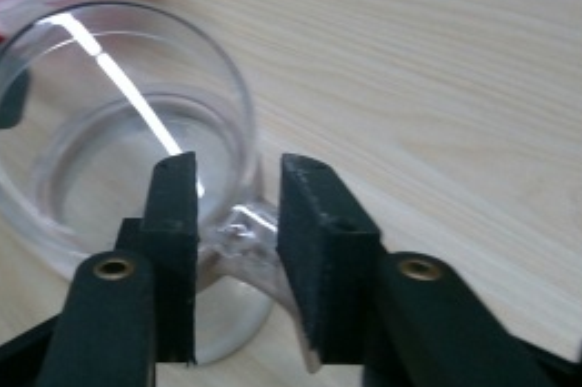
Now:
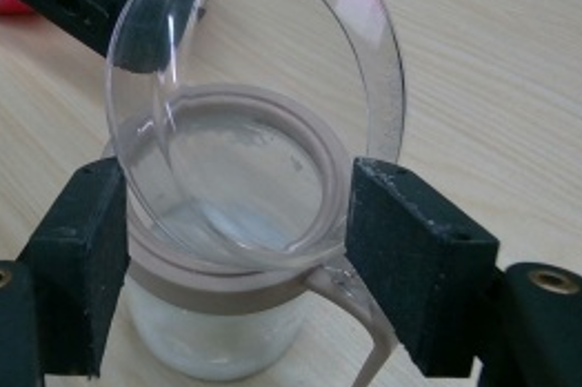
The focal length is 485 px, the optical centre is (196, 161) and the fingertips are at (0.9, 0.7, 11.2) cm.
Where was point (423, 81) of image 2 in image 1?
[385, 31]
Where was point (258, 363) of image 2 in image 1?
[234, 342]
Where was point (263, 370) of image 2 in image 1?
[240, 348]
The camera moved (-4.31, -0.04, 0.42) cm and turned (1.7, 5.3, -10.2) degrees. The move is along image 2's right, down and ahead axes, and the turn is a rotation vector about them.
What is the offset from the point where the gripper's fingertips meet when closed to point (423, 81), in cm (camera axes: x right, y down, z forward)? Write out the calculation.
Match in image 1: (385, 31)
Lens distortion: small
Corrected for the turn = (385, 31) rotated by (-1.7, -5.3, 10.2) degrees = (352, 80)
Disparity in x = 352 - 423 = -71 px
Pixels from centre = 352 - 196 = 156 px
Depth = (focal length * move right - pixels from centre * move ahead) / disparity = (485 * (-4.31) - 156 * 0.42) / (-71) = (-2090.35 - 65.52) / (-71) = -2155.87 / (-71) = 30.4 cm
Right of the camera = (x - centre x) * depth / focal length = (423 - 196) * 30.4 / 485 = 14.2 cm
Down from the camera = (y - centre y) * depth / focal length = (81 - 161) * 30.4 / 485 = -5.0 cm
From the fingertips = (right, down, depth) - fingertips = (14.2, -5.0, 30.4) - (0.9, 0.7, 11.2) = (13.3, -5.7, 19.2) cm
Between the fingers? no
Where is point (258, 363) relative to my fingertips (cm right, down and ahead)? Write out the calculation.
Match in image 1: (234, 342)
Lens distortion: small
Corrected for the turn = (234, 342) rotated by (-1.7, -5.3, 10.2) degrees = (155, 358)
Disparity in x = 155 - 258 = -103 px
Pixels from centre = 155 - 196 = -41 px
Depth = (focal length * move right - pixels from centre * move ahead) / disparity = (485 * (-4.31) - (-41) * 0.42) / (-103) = (-2090.35 - (-17.22)) / (-103) = -2073.13 / (-103) = 20.1 cm
Right of the camera = (x - centre x) * depth / focal length = (258 - 196) * 20.1 / 485 = 2.6 cm
Down from the camera = (y - centre y) * depth / focal length = (363 - 161) * 20.1 / 485 = 8.4 cm
From the fingertips = (right, down, depth) - fingertips = (2.6, 8.4, 20.1) - (0.9, 0.7, 11.2) = (1.7, 7.7, 8.9) cm
Between the fingers? no
